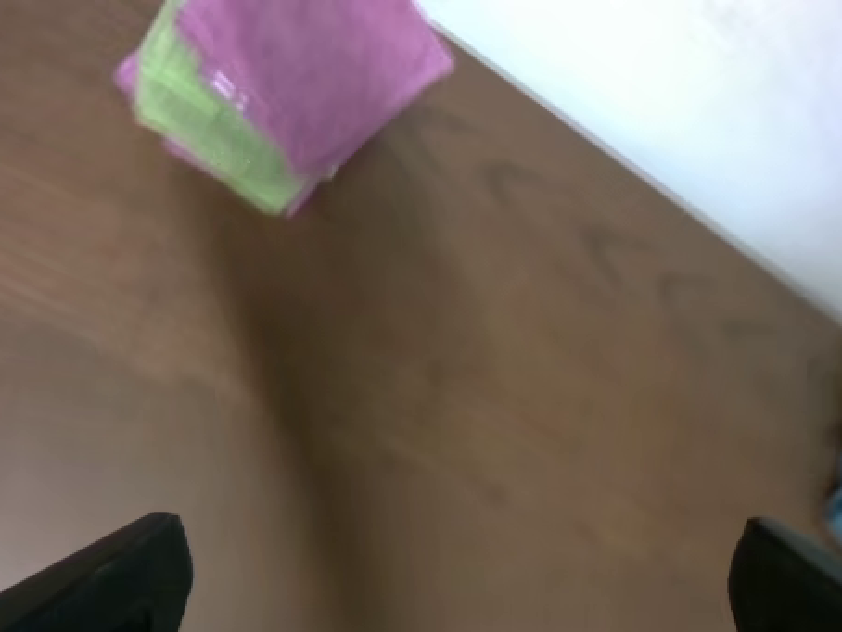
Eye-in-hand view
**Question:** Please give the three-axis offset from the jaws to the purple cloth near (321,65). Give it in centimeters. Round it. Just the number. Count right and down and forward as positive.
**Answer:** (-8, -6, 31)

